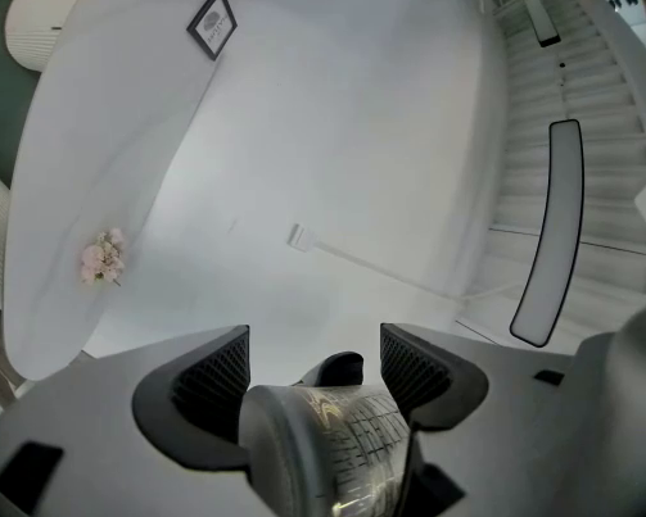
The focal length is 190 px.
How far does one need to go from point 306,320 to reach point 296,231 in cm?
29.5

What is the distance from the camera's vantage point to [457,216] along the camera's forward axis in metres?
0.809

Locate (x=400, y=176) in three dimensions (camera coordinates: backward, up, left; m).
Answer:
(-0.664, 0.309, -0.296)

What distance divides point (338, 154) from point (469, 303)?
3.410 ft

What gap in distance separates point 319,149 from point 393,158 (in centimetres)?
29.7

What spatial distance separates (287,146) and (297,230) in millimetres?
265

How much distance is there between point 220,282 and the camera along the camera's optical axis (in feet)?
1.759

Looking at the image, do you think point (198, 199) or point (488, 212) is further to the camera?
point (488, 212)

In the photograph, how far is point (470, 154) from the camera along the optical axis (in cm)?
79.4

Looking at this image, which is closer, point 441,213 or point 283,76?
point 283,76

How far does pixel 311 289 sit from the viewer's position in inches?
24.67

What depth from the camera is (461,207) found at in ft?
2.664

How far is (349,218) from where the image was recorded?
0.630 m

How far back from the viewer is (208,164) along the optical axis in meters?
0.480

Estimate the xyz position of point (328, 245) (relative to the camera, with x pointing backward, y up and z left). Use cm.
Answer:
(-62.0, 4.1, -1.6)

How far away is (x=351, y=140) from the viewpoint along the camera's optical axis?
0.591 m

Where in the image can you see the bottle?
(334, 456)
